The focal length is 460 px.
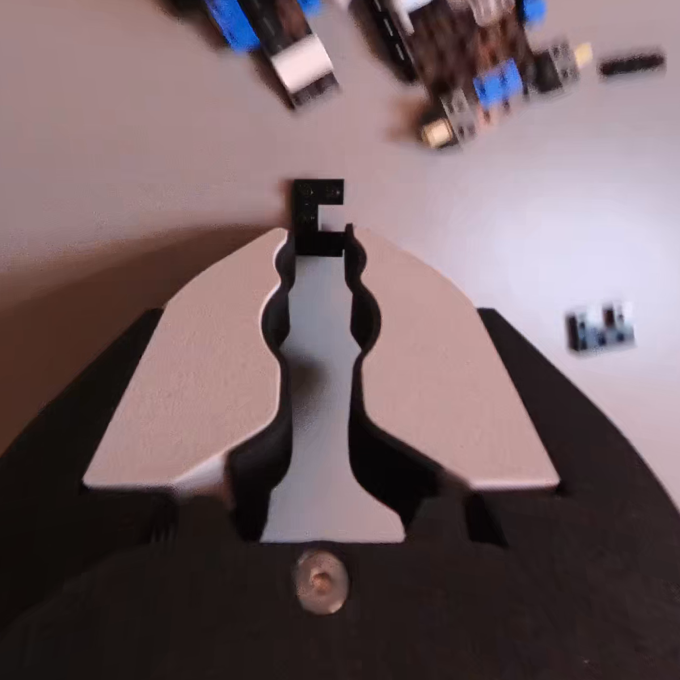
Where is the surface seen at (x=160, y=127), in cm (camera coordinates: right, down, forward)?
(-5.4, -6.5, 12.6)

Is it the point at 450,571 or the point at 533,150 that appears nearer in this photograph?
the point at 450,571

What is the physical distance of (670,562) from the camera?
62mm

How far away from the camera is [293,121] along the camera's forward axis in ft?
0.44

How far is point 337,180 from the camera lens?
134mm

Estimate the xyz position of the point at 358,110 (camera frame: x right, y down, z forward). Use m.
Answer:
(0.006, -0.076, 0.138)

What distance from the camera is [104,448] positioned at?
2.76 inches

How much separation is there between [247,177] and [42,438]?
9.4 cm

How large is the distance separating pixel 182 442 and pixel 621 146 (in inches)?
7.05

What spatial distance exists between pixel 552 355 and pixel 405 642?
5.81 inches

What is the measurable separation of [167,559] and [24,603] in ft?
0.06

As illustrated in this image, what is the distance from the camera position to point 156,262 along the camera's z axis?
13.7cm

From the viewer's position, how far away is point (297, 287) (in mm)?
149

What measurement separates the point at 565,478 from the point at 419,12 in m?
0.14

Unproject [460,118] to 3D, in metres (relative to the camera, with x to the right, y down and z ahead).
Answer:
(0.037, -0.070, 0.132)

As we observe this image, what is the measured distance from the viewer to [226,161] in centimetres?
13.3

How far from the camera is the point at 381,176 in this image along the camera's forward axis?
0.14 meters

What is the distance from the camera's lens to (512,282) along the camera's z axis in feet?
0.55
